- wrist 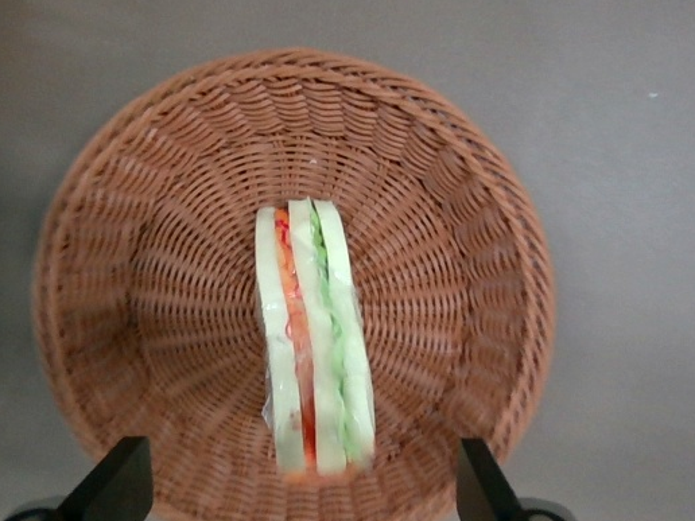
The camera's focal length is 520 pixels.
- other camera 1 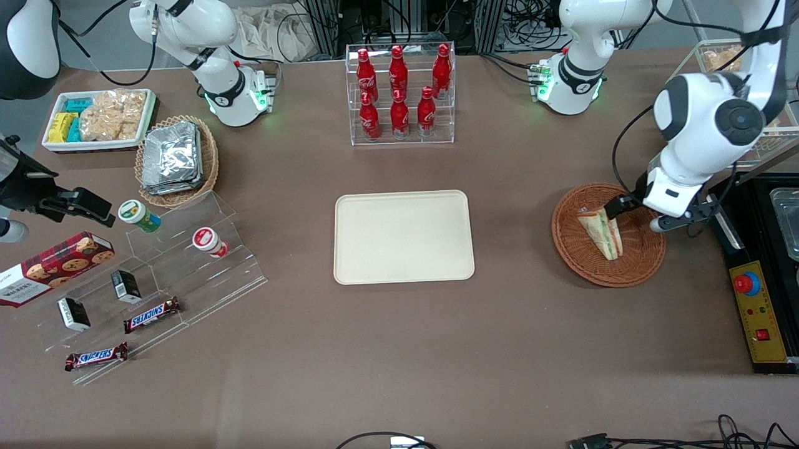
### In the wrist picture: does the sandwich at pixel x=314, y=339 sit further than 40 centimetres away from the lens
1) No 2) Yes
1)

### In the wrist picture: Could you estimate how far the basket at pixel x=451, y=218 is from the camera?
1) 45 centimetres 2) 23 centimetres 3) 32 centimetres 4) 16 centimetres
3)

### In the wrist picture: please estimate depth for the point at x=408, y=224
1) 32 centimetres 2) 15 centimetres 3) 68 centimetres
1)

